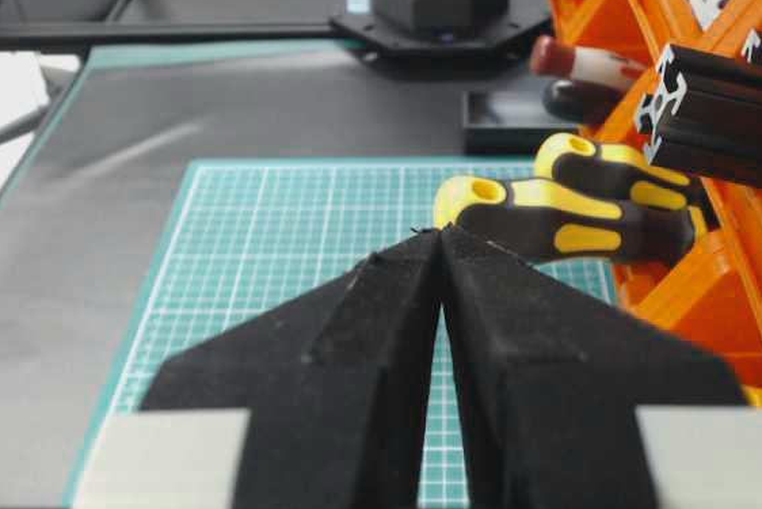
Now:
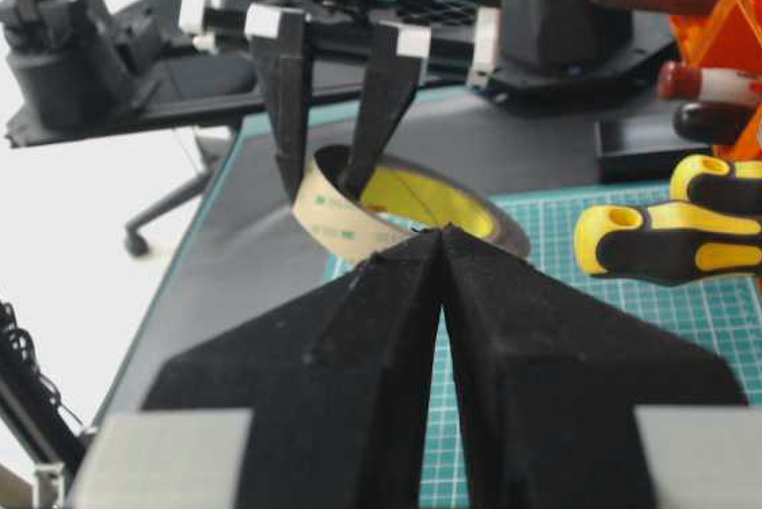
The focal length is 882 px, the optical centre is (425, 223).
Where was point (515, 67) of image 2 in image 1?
[388, 27]
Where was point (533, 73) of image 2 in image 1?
[405, 36]
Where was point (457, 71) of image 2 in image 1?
[329, 24]
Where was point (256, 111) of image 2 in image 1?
[105, 44]
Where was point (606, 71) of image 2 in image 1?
[479, 41]
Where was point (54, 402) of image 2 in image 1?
out of view
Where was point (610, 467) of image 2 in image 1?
on the gripper
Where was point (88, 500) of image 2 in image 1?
on the gripper
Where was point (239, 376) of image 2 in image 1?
on the gripper
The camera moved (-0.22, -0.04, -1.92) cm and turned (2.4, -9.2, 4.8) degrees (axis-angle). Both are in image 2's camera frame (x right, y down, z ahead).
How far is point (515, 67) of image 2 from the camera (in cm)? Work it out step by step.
Match in image 1: (388, 27)
Lens distortion: small
Without the rotation = (388, 27) rotated by (-2.4, 9.2, -4.8) degrees = (515, 62)
Disparity in y = 62 - 67 = -5 px, too small to triangulate
Estimated depth ~ 72.2 cm
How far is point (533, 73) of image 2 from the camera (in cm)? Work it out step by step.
Match in image 1: (405, 36)
Lens distortion: small
Without the rotation = (405, 36) rotated by (-2.4, 9.2, -4.8) degrees = (533, 69)
Disparity in y = 69 - 73 = -4 px, too small to triangulate
Estimated depth ~ 71.0 cm
